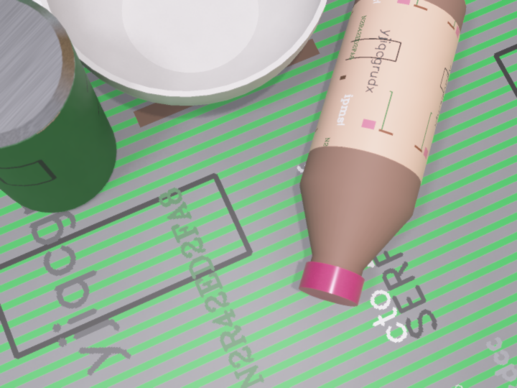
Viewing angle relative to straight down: 14°
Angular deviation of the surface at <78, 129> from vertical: 0°
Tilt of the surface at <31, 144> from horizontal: 90°
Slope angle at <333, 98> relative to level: 62°
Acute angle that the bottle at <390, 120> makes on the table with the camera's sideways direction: 73°
